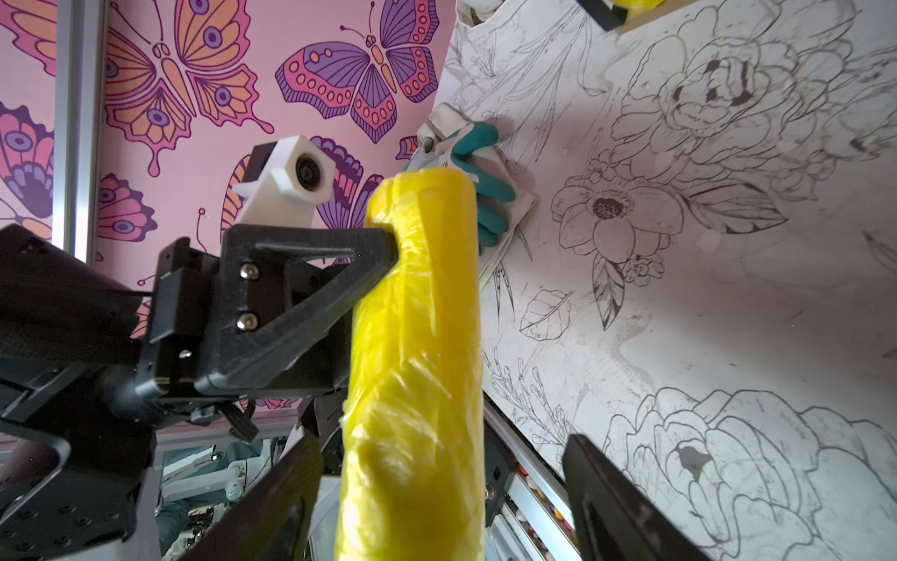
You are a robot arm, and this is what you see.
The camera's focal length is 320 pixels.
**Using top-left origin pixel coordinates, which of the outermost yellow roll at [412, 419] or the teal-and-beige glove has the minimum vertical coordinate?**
the teal-and-beige glove

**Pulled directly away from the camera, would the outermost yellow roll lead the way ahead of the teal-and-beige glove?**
no

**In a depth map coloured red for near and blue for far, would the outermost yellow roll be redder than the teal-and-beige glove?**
yes

